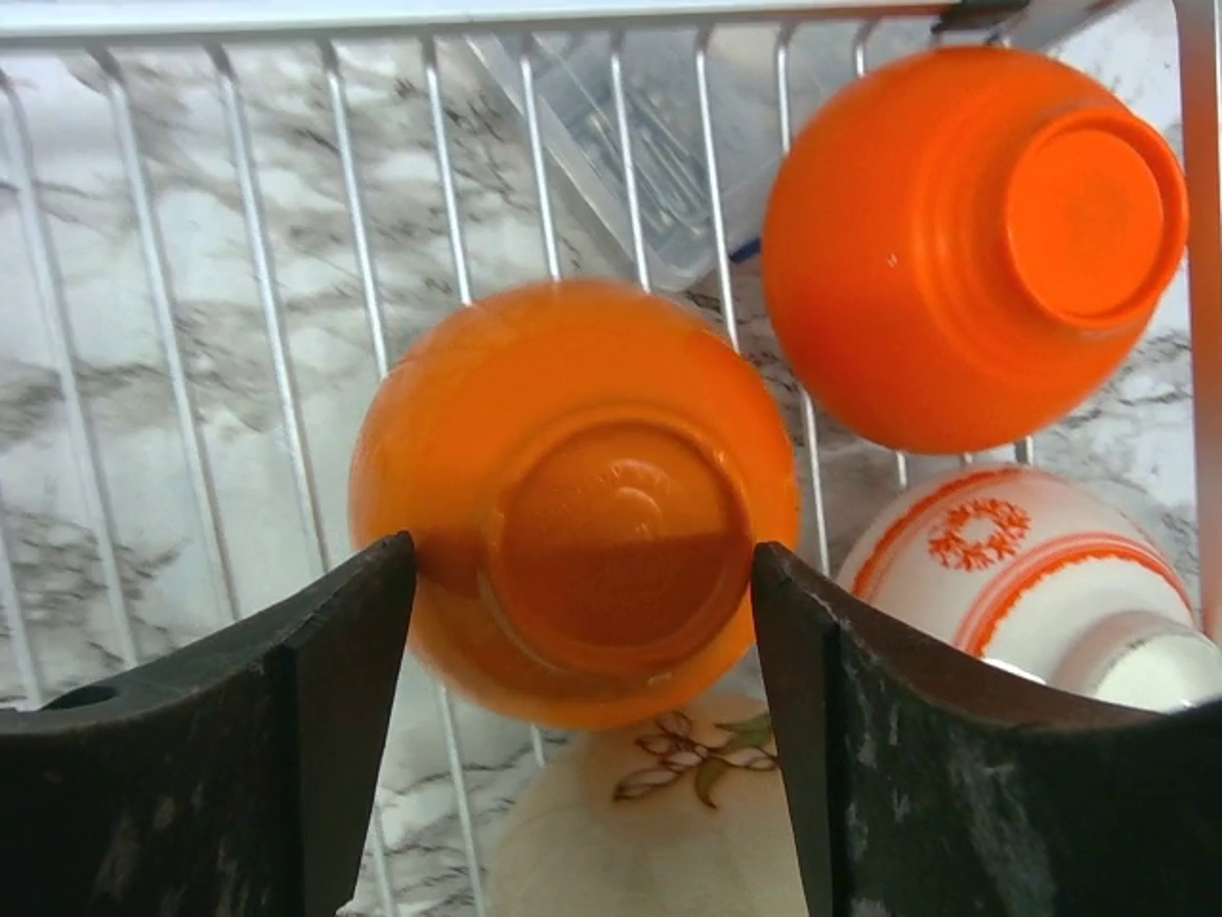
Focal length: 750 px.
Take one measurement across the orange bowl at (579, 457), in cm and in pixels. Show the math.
Physical span ~ 10.0 cm
Edge pixels: (471, 307), (688, 697)
Span in pixels = sqrt((688 - 471)**2 + (697 - 307)**2) = 446 px
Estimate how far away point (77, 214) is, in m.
0.21
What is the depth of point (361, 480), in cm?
16.2
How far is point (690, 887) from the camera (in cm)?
16.1
